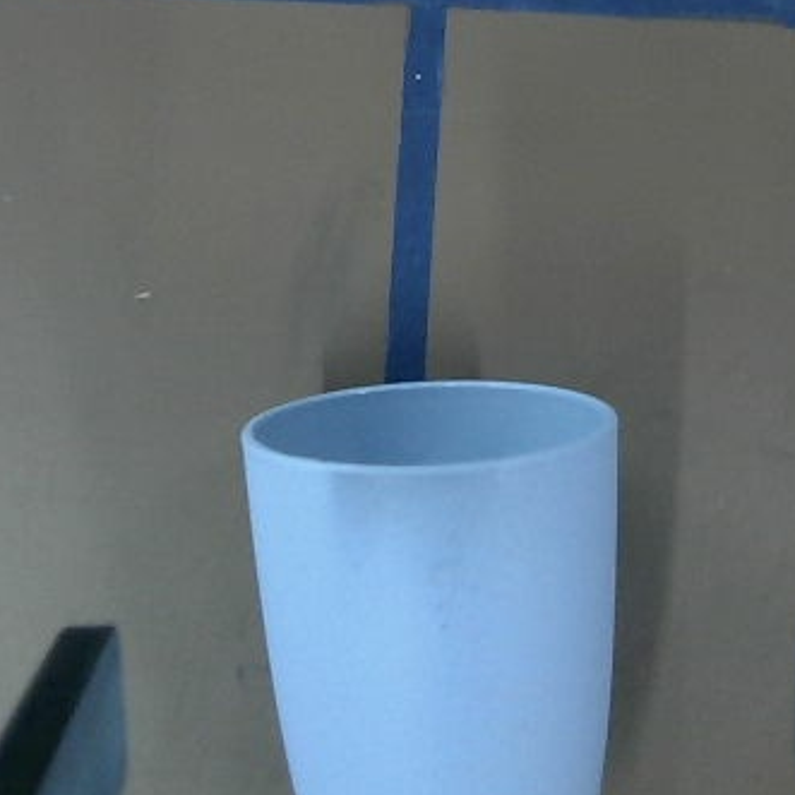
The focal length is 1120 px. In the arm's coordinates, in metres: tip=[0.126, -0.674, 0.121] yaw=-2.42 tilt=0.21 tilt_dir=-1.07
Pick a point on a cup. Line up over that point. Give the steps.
Cup: at (435, 601)
Spot straight below the gripper: (428, 585)
Gap right in the picture ~ 0.001 m
Gap up in the picture ~ -0.003 m
Picture right, in the arm's axes = (cos(yaw), sin(yaw)) = (cos(-2.42), sin(-2.42)) = (-0.751, -0.661)
Picture up, in the arm's axes = (-sin(yaw), cos(yaw)) = (0.661, -0.751)
Move = gap right * picture right + gap up * picture up = 0.001 * (-0.751, -0.661) + (-0.003) * (0.661, -0.751) = (-0.003, 0.002) m
New position = tip + move = (0.126, -0.674) + (-0.003, 0.002) = (0.123, -0.672) m
Distance to move = sqrt((-0.003)**2 + 0.002**2) = 0.004 m
Already lined up (within 0.02 m)? 0.004 < 0.02, so yes
